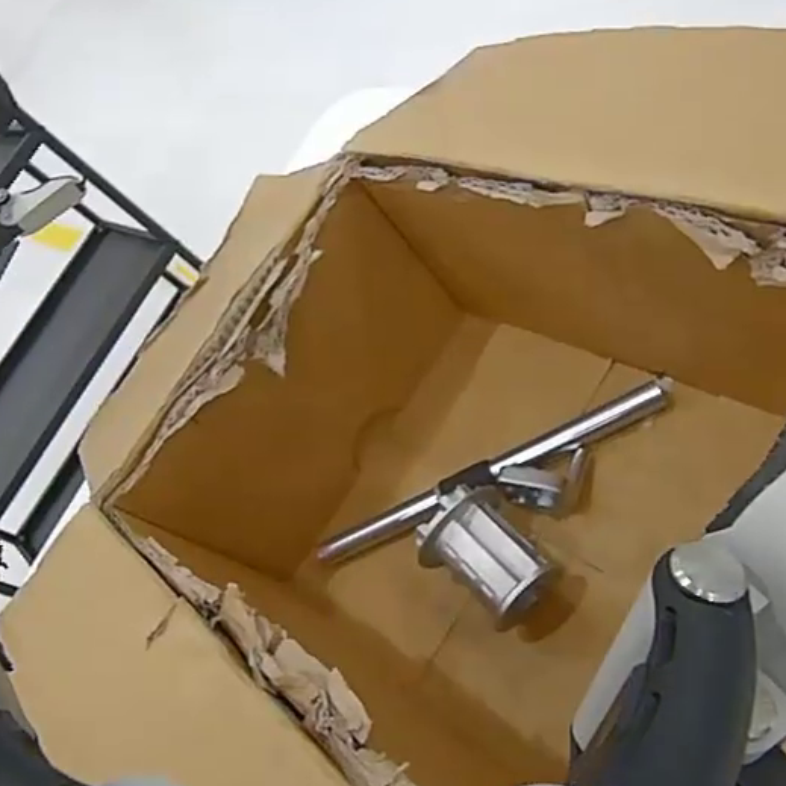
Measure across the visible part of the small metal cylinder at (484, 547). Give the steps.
Physical size ≈ 6.7 cm
Opposite edges: (438, 510), (543, 594)
Size in pixels = sqrt((543 - 438)^2 + (594 - 510)^2) = 134 px
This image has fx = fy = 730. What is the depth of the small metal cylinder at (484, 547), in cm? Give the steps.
Distance from the camera = focal length * physical size / size in pixels = 730 * 6.7 / 134 = 36.5 cm
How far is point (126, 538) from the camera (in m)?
0.351
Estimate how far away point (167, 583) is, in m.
0.318
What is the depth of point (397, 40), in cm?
206.7
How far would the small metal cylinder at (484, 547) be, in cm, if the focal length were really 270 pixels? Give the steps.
Distance from the camera = focal length * physical size / size in pixels = 270 * 6.7 / 134 = 13.5 cm
